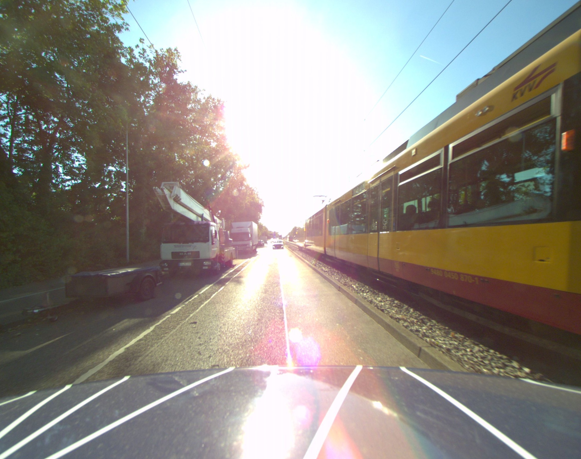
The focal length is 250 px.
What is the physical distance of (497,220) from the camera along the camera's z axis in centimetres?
351

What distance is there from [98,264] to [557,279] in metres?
15.1

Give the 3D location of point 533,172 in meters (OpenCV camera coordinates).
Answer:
(4.88, -1.14, 5.39)

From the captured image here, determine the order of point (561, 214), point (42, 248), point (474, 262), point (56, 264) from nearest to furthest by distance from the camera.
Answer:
point (561, 214) < point (474, 262) < point (42, 248) < point (56, 264)

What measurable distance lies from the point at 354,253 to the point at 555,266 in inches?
240

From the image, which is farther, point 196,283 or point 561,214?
point 196,283

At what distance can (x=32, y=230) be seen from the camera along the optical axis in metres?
8.53

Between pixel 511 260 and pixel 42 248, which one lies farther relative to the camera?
pixel 42 248

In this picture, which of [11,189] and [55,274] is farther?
[11,189]

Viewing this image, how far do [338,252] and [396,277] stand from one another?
526 centimetres

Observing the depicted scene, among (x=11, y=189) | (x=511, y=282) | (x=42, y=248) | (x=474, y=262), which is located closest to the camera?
(x=511, y=282)

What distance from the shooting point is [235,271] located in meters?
13.0

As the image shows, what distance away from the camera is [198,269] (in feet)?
32.1

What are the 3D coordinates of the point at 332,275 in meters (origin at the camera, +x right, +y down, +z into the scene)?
(1.75, 1.96, 10.59)

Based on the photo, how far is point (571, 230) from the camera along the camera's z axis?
94.4 inches

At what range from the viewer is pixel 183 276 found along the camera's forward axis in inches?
455

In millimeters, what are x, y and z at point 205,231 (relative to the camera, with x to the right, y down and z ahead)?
(-3937, 98, 11197)

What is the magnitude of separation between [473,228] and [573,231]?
1.20m

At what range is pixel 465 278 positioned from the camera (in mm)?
3588

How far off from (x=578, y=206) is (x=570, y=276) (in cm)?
62

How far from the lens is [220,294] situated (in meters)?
7.55

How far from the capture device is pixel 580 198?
2340mm

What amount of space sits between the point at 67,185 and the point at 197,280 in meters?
12.8
